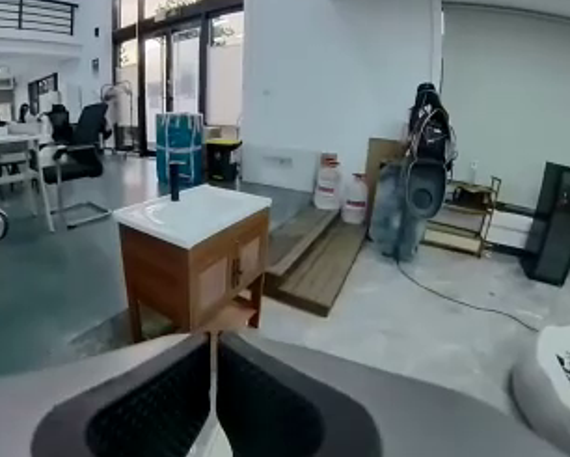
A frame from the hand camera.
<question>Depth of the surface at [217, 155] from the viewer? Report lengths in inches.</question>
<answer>137.3</answer>
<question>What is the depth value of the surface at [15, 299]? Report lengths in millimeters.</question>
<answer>987</answer>
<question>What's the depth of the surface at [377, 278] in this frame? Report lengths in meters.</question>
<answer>2.248</answer>
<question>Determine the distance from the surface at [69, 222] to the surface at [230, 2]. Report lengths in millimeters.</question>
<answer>3802</answer>
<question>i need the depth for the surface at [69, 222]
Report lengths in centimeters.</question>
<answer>183.1</answer>
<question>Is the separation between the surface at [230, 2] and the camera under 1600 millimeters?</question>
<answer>no</answer>
